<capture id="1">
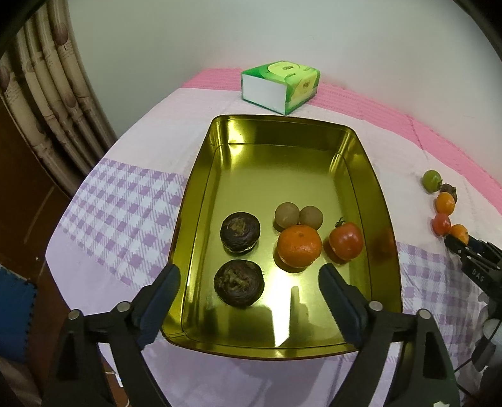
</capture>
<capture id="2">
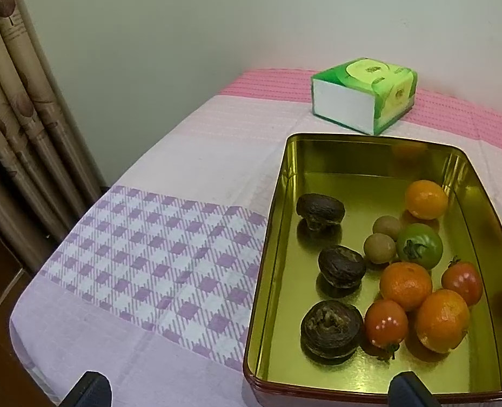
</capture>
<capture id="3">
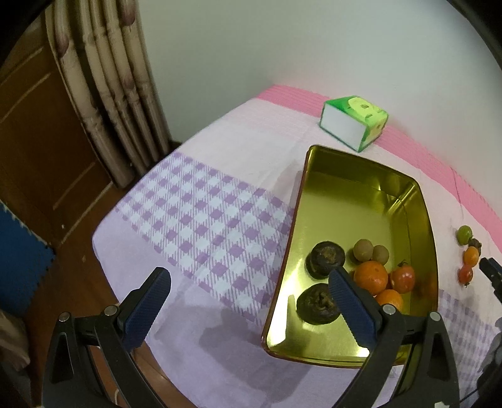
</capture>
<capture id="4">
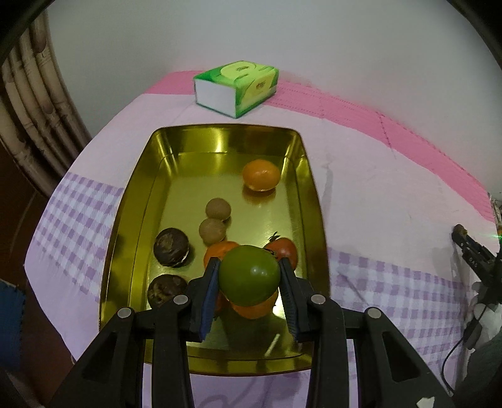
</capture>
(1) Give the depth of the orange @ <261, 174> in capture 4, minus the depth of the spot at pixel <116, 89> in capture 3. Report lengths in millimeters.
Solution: -379
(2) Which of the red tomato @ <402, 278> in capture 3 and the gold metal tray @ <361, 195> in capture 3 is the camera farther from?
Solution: gold metal tray
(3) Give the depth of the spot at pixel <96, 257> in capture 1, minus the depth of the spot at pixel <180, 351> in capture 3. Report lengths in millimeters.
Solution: 26
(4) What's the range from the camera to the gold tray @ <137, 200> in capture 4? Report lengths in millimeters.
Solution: 178
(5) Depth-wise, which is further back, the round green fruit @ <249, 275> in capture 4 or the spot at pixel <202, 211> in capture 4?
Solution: spot at pixel <202, 211> in capture 4
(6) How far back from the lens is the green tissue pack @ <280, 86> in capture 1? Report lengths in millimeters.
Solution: 270
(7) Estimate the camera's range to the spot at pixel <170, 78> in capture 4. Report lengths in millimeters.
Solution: 390
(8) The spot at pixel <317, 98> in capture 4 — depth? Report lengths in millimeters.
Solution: 354
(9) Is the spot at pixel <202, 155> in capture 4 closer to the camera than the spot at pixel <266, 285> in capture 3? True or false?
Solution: False.
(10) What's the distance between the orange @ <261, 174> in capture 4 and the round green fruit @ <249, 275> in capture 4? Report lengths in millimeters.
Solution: 127
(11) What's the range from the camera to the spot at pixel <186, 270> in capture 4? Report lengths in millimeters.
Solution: 173
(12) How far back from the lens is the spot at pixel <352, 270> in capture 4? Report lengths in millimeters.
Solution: 180
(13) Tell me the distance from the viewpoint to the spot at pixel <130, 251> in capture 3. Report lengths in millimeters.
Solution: 202
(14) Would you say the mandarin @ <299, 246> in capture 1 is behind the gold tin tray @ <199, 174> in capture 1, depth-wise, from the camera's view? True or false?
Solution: False.
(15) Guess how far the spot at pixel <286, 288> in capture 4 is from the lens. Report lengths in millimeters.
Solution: 88
